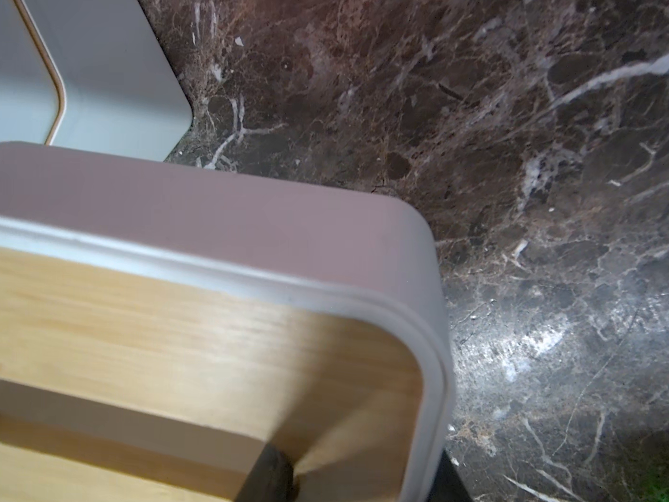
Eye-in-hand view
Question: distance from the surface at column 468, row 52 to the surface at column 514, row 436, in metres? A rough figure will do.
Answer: 0.22

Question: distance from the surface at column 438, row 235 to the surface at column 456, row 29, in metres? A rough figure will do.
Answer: 0.11

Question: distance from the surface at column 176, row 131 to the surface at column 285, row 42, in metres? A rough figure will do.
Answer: 0.12

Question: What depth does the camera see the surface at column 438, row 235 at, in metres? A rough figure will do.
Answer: 0.20

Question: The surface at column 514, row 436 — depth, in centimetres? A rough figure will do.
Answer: 20

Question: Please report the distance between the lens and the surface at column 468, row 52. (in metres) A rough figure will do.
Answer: 0.18

